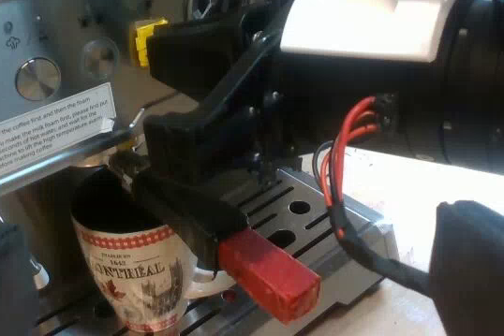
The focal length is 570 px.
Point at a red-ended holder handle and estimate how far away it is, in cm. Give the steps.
Position in the image: (280, 284)
Edges: (221, 243), (312, 307)
Span in the image = sqrt((312 - 221)**2 + (307 - 243)**2) = 111 px
Physical span ~ 4.8 cm
Distance = focal length * physical span / span in the image = 570 * 4.8 / 111 = 24.6 cm
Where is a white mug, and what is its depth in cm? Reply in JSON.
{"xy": [144, 270], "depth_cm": 34.5}
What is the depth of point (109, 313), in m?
0.407
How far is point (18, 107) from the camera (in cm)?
24.3
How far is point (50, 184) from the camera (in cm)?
39.8
